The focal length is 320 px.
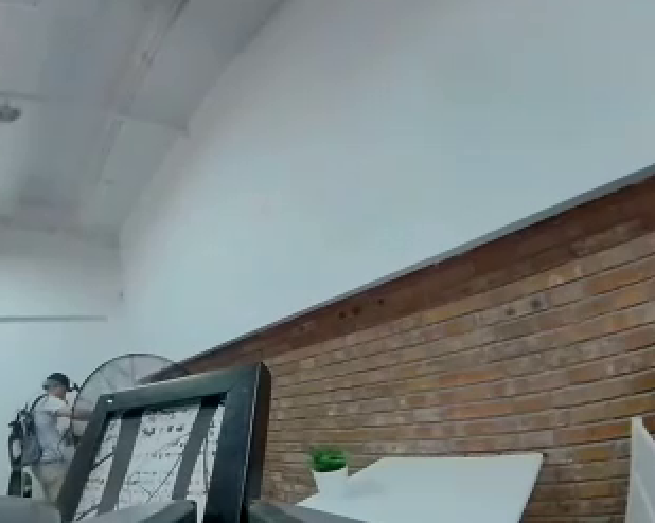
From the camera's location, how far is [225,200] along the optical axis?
1.877 meters

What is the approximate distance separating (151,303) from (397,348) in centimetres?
213.3

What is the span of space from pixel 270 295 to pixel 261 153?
0.749 metres

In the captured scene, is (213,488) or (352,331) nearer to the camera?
(213,488)

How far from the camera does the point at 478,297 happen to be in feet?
3.662

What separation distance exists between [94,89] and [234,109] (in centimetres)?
100.2

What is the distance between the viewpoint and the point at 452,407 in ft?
3.560

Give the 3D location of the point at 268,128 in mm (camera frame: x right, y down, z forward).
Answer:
(-277, -702, 1696)

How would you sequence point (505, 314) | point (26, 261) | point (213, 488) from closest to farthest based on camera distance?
point (213, 488), point (505, 314), point (26, 261)

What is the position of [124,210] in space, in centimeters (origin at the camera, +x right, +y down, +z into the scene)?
(-204.8, -63.8, 298.5)

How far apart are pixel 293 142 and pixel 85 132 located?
5.819 feet

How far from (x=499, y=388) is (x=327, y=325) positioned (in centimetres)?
75.1

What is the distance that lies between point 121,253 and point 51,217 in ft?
2.847

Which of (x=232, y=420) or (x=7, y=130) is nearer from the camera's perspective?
(x=232, y=420)

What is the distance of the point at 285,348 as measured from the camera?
162.8cm

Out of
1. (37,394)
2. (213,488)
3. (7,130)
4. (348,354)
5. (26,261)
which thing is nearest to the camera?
(213,488)

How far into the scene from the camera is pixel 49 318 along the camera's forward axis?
92.92 inches

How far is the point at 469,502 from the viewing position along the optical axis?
0.650m

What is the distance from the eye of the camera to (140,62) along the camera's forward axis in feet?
5.914

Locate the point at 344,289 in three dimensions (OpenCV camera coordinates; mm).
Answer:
(67, 105, 1294)

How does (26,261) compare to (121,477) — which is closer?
(121,477)

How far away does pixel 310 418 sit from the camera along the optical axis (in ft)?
4.764

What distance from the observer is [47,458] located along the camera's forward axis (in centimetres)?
141.2
